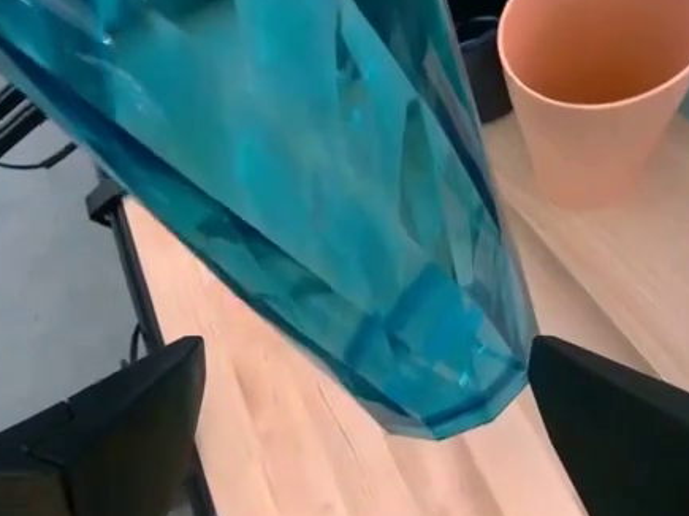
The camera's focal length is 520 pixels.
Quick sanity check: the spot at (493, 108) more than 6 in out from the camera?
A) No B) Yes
B
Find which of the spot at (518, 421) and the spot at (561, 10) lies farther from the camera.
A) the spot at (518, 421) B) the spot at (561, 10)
A
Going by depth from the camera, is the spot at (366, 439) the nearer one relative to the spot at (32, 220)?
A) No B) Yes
B
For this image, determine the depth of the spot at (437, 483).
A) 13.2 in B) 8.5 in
A
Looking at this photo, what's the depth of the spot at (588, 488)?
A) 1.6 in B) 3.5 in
B
